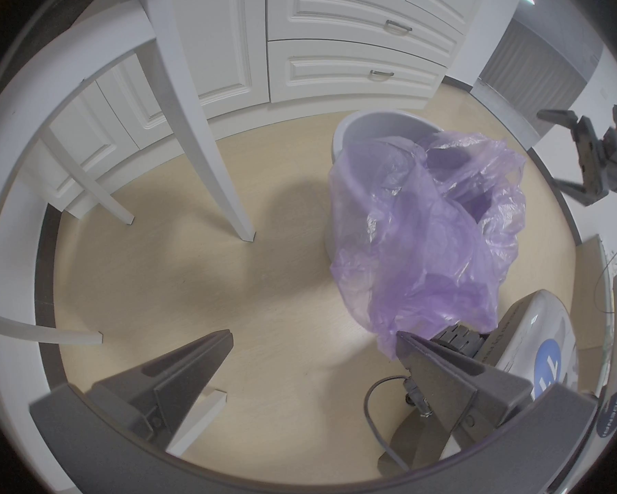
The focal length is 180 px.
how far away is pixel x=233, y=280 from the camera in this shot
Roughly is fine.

Pixel x=233, y=280 sits about 34 centimetres away.

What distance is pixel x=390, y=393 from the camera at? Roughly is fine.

Depth: 27 centimetres.

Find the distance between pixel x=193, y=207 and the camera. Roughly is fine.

The depth is 39 centimetres.

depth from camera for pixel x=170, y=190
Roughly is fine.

Looks like 40 centimetres.

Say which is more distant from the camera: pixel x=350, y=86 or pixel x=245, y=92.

Pixel x=350, y=86 sits farther back.

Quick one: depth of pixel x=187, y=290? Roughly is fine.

Around 32 centimetres.

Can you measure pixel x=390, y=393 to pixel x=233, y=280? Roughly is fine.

roughly 40 centimetres

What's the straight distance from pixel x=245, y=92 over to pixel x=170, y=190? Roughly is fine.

34 centimetres

